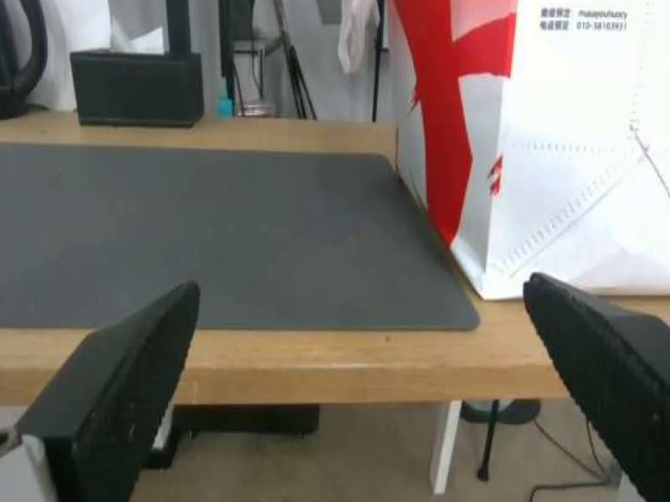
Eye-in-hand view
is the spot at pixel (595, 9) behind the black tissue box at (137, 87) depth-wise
no
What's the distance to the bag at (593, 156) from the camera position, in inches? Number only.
11.2
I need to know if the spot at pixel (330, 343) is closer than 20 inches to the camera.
yes
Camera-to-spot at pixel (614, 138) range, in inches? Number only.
11.1
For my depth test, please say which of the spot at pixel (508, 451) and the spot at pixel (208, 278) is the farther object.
spot at pixel (508, 451)
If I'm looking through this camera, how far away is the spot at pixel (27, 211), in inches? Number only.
15.9
